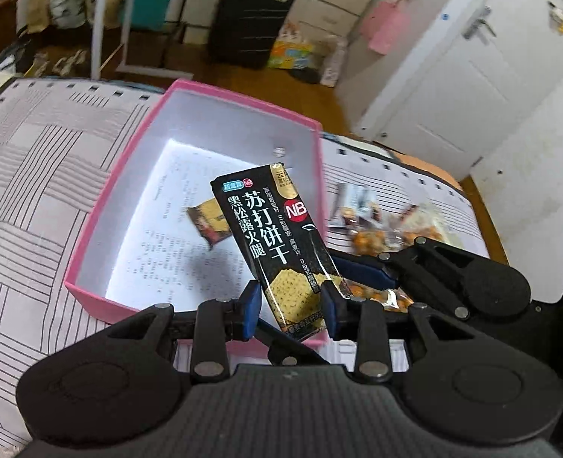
Could you estimate how far pixel column 398, row 151 is from the camera? Use inches. Just the number. 61.0
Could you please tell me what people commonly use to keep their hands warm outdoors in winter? Gloves or mittens
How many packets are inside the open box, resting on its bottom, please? There is one packet resting on the bottom of the box.
For this image, determine the depth of the point @ column 455, row 83. Use inches. Just the number. 43.8
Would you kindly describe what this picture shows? A black gripper holds a packaged snack above an open pink-rimmed box on a patterned cloth, with other packets lying nearby.
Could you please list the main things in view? Gripper, snack packets, open box, patterned cloth, door
